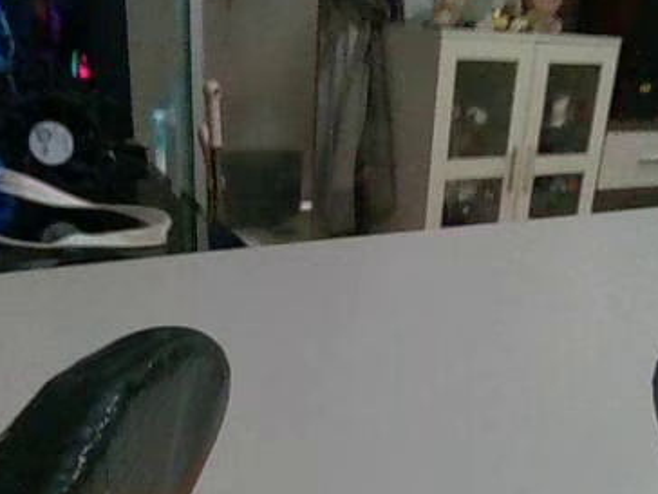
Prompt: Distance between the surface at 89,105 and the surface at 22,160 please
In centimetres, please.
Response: Approximately 10.0 centimetres.

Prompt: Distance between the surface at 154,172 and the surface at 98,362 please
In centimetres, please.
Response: Approximately 86.9 centimetres.

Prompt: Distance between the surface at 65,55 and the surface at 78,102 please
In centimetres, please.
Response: Approximately 18.3 centimetres.

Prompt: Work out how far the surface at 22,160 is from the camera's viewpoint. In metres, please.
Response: Somewhere near 0.826 metres.

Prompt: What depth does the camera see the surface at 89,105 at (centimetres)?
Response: 87.2 centimetres.

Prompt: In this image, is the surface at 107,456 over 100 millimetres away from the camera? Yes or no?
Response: No.

